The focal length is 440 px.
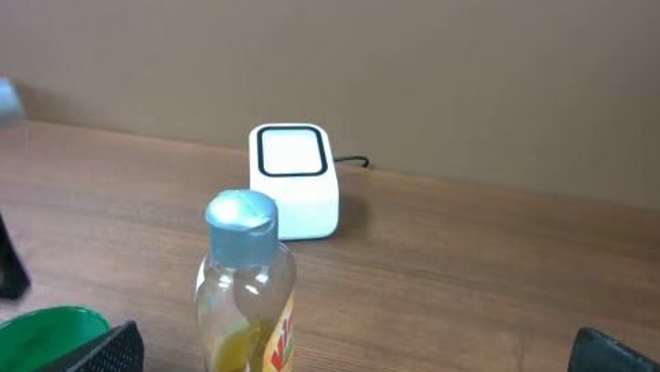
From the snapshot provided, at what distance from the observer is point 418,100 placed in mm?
586

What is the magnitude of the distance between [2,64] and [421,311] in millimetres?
774

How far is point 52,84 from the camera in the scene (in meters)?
0.73

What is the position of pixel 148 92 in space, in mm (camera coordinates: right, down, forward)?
(-276, -143, 692)

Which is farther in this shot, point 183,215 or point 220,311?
point 183,215

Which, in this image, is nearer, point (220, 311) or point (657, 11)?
point (220, 311)

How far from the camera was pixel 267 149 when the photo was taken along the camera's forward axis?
0.49 metres

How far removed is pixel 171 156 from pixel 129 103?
0.452 feet

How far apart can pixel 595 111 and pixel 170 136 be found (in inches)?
24.08

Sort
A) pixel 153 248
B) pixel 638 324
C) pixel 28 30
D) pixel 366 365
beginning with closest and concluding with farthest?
1. pixel 366 365
2. pixel 638 324
3. pixel 153 248
4. pixel 28 30

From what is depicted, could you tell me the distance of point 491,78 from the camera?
550 mm

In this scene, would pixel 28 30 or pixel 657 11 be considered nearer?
pixel 657 11

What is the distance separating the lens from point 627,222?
0.53 meters

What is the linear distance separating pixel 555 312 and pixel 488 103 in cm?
28.8

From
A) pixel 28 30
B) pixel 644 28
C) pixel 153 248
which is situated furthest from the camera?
pixel 28 30

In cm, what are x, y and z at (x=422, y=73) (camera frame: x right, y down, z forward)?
(12.1, -14.7, 57.0)

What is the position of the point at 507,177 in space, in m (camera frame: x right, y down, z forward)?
(0.246, -0.012, 0.599)

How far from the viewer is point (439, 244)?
468 mm

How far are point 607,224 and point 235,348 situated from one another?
0.49 meters

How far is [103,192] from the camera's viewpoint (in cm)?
54.7

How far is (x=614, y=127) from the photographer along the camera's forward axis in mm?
534

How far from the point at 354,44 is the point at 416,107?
11.6 centimetres

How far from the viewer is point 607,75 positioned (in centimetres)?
51.1
